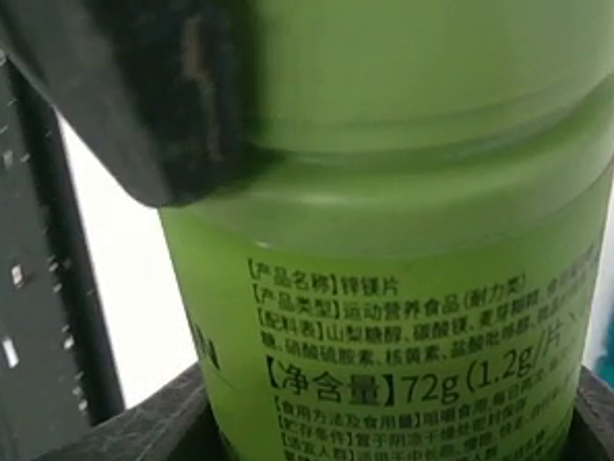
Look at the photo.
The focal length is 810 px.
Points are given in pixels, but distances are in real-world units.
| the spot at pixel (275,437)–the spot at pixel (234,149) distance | 3.9 cm |
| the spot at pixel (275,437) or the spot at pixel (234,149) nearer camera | the spot at pixel (234,149) |
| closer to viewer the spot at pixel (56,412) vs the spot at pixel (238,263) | the spot at pixel (238,263) |
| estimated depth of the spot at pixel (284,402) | 8.5 cm |
